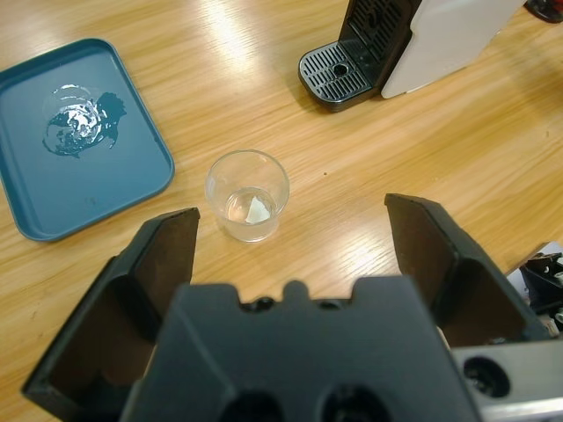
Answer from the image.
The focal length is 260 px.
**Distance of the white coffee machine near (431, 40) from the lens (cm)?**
Somewhere near 28.1 centimeters.

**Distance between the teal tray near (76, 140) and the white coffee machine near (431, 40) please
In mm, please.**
~419 millimeters

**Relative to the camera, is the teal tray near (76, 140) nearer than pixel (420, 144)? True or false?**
True.

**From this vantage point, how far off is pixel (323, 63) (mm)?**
Estimated at 338 millimeters.

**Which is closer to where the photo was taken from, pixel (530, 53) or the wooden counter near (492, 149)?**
The wooden counter near (492, 149) is nearer.

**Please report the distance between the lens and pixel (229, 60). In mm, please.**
The depth is 356 millimeters.

